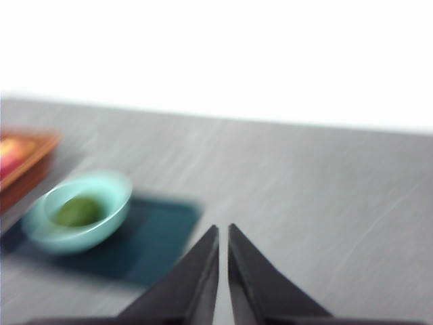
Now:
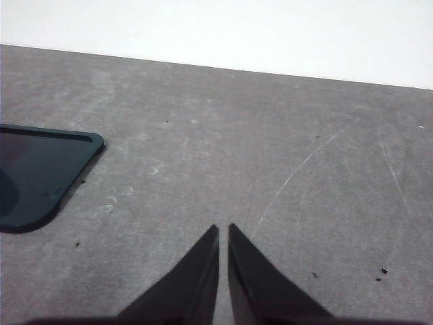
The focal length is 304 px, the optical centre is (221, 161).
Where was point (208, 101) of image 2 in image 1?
[278, 158]
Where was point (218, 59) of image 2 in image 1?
[286, 112]
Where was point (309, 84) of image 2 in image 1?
[373, 134]
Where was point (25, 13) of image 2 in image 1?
[129, 78]
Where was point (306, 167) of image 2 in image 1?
[364, 235]
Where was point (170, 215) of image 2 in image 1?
hidden
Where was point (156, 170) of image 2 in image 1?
hidden
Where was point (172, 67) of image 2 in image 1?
[246, 119]
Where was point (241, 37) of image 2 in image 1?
[308, 94]
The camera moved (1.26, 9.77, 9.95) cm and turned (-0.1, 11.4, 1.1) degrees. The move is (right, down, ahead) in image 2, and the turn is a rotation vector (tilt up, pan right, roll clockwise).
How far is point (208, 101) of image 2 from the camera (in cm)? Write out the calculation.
Match in image 1: (278, 158)
Lens distortion: small
With the camera's turn undone = (278, 158) rotated by (0.1, -11.4, -1.1) degrees = (217, 157)
Disparity in y = 157 - 101 = 56 px
Pixels from centre = 157 - 161 = -4 px
Depth = (focal length * move down - pixels from centre * move ahead) / disparity = (304 * 9.77 - (-4) * 9.95) / 56 = (2970.08 - (-39.8)) / 56 = 3009.88 / 56 = 53.7 cm
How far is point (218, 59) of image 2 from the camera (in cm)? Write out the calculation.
Match in image 1: (286, 112)
Lens distortion: small
With the camera's turn undone = (286, 112) rotated by (0.1, -11.4, -1.1) degrees = (224, 112)
Disparity in y = 112 - 59 = 53 px
Pixels from centre = 112 - 161 = -49 px
Depth = (focal length * move down - pixels from centre * move ahead) / disparity = (304 * 9.77 - (-49) * 9.95) / 53 = (2970.08 - (-487.55)) / 53 = 3457.63 / 53 = 65.2 cm
